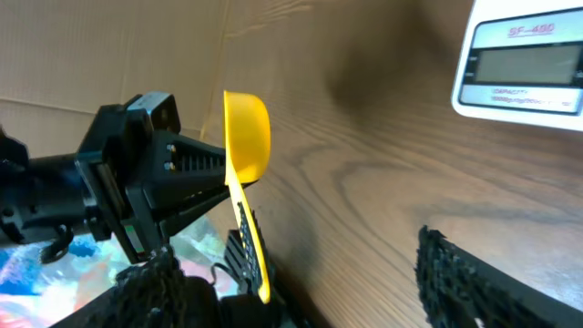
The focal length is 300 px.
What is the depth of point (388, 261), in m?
0.264
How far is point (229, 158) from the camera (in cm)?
17.7
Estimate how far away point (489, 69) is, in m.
0.191
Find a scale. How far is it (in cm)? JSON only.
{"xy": [519, 76], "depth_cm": 17.6}
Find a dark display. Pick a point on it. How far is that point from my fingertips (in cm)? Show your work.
Where the fingertips would meet: at (287, 271), depth ~ 9.5 cm
Dark display: at (545, 64), depth ~ 16.6 cm
Forward = object depth - fingertip depth = 16.6 - 9.5 = 7.1 cm
Right of the fingertips ~ 14.5 cm
Down from the fingertips ~ -9.0 cm
Straight-line distance = sqrt(forward**2 + right**2 + down**2) = sqrt(7.1**2 + 14.5**2 + (-9.0)**2) = 18.5 cm
